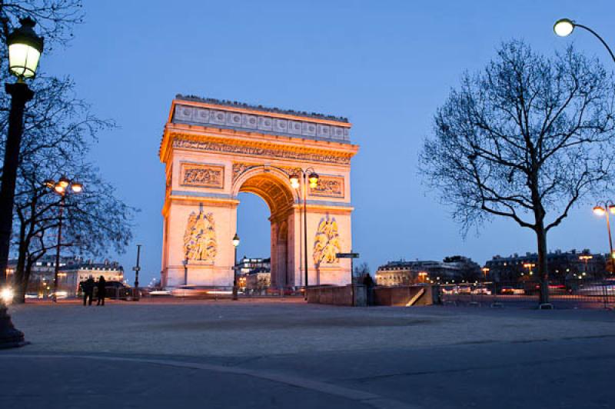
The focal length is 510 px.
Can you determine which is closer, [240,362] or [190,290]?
[240,362]

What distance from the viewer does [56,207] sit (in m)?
21.7

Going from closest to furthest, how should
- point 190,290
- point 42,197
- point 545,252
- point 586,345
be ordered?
point 586,345
point 545,252
point 42,197
point 190,290

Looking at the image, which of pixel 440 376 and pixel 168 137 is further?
pixel 168 137

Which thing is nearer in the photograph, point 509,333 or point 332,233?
point 509,333

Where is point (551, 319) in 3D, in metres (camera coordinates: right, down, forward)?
(5.29, 2.49, 10.98)

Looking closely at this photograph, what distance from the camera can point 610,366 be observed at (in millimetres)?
4531

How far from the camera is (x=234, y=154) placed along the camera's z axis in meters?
39.5

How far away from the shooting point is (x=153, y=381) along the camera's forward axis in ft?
12.6

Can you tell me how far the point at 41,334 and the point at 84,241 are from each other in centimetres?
1394

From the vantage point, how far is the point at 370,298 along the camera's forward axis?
2248 centimetres

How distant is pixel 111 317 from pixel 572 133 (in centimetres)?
1721

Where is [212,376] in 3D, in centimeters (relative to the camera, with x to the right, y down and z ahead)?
(-77, 140, 412)

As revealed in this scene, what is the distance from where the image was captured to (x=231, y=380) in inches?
154

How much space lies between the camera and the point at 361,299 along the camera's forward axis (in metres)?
21.4

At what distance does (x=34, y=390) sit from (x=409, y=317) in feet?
32.2

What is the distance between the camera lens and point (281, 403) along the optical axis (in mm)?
3160

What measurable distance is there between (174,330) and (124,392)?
5.88m

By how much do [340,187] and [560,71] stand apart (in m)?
23.8

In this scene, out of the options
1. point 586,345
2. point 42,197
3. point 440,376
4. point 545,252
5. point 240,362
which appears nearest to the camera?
point 440,376

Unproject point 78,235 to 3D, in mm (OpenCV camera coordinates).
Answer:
(-9262, 1261, 20516)

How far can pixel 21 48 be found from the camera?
6398 mm

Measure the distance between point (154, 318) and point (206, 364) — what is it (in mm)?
8388
